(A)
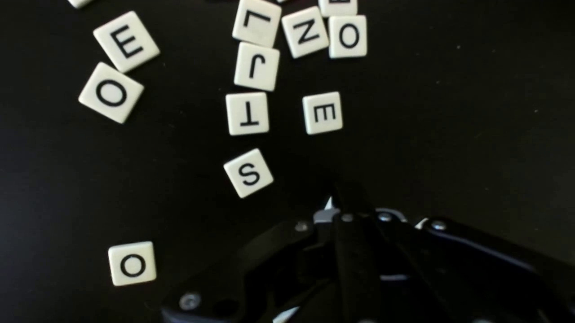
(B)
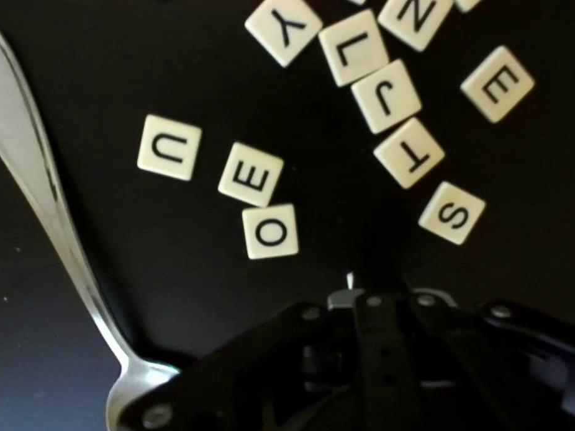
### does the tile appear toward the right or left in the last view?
right

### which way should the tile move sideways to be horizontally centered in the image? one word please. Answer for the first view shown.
right

